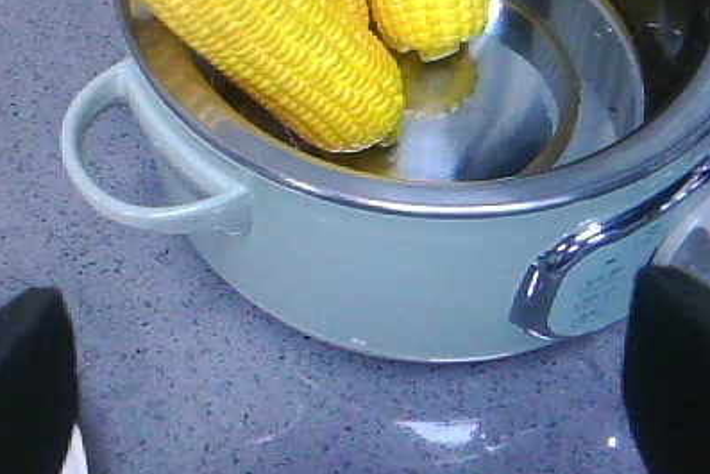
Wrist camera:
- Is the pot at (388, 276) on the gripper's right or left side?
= right
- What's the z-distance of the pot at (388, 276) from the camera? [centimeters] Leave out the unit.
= 28.7
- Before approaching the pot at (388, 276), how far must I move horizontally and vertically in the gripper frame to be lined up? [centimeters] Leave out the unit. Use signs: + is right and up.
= (1.5, -8.4)
